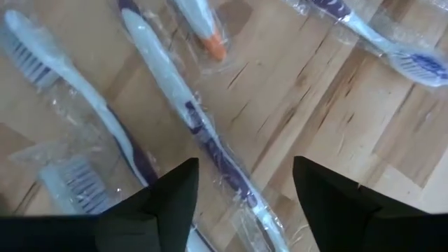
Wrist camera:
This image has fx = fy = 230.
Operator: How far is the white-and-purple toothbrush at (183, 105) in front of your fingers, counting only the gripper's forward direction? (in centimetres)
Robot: roughly 1.4 centimeters
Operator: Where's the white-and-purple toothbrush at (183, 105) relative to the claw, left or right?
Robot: left
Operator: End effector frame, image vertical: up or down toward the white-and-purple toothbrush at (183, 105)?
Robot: up
